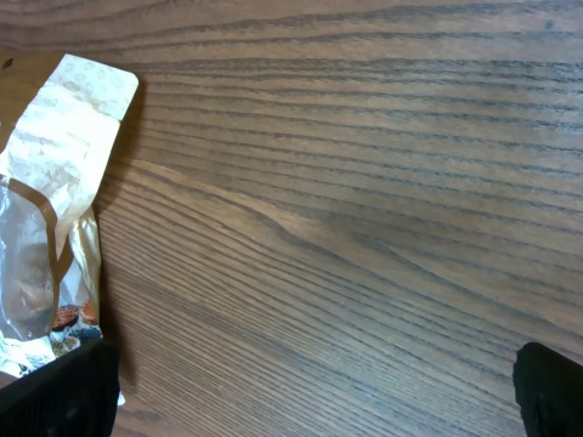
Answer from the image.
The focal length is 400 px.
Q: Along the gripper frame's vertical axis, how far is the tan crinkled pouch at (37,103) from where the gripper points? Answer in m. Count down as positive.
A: -0.040
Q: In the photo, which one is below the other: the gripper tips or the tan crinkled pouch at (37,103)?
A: the gripper tips
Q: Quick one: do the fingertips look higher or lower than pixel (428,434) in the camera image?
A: higher
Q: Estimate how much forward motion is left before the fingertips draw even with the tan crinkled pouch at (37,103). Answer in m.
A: 0.136
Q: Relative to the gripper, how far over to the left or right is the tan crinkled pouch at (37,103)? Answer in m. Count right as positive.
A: -0.152
